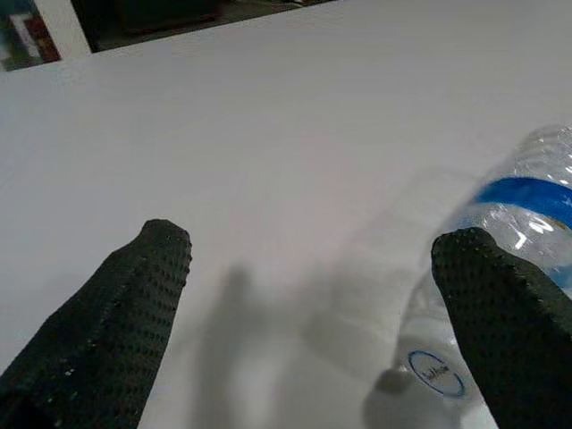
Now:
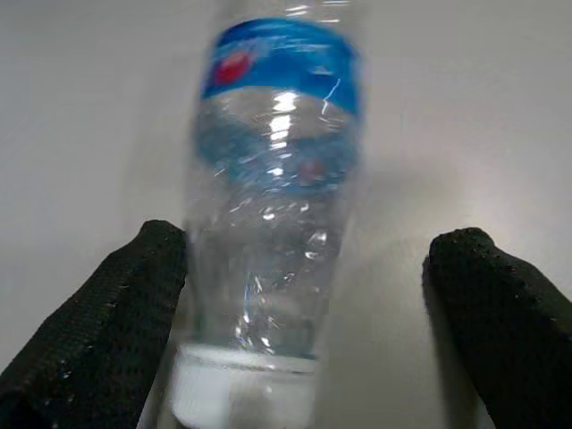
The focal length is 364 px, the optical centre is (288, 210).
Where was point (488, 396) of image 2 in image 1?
on the gripper
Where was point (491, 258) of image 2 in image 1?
on the gripper
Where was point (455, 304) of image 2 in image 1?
on the gripper
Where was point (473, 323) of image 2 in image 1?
on the gripper
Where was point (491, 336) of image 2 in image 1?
on the gripper
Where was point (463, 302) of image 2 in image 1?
on the gripper
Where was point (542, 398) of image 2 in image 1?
on the gripper
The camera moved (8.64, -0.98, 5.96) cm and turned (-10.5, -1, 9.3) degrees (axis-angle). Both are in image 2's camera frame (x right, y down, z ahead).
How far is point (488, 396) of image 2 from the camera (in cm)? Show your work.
Same point in image 1: it moves with the camera, so can't triangulate
Depth by eye: about 7.3 cm
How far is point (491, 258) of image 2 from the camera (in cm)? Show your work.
Same point in image 1: it moves with the camera, so can't triangulate
Depth by eye: about 7.5 cm
